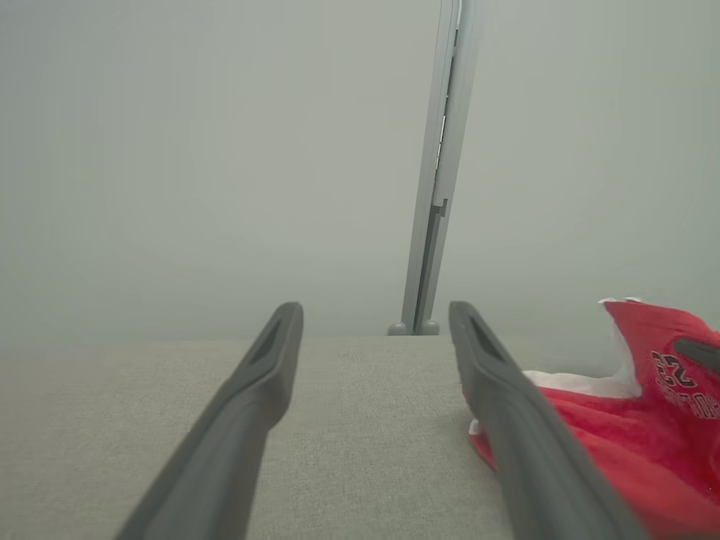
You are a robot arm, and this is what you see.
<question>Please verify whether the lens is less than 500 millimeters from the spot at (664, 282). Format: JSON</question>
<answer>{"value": false}</answer>
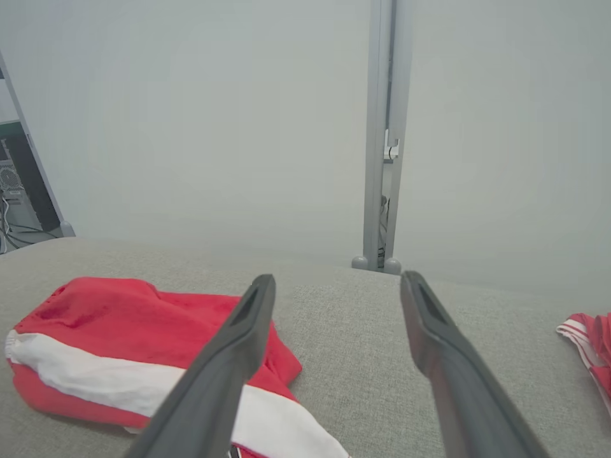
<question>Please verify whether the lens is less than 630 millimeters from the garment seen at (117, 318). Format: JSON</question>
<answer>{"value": true}</answer>
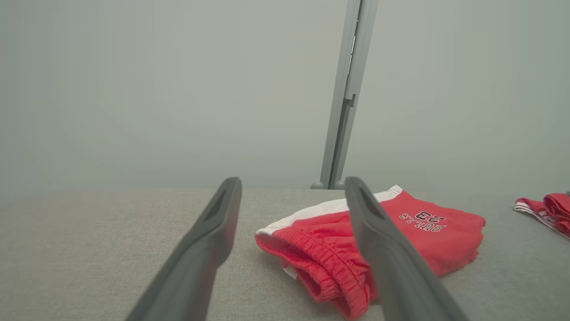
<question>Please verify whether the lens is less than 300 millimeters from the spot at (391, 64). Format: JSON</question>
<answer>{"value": false}</answer>
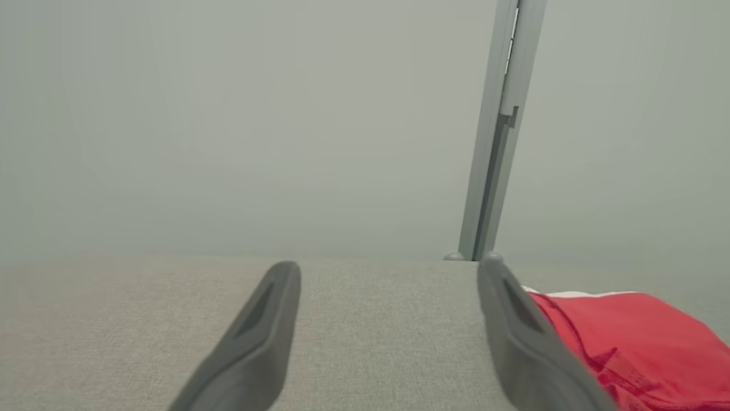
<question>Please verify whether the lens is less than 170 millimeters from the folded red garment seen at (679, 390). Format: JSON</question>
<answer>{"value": false}</answer>
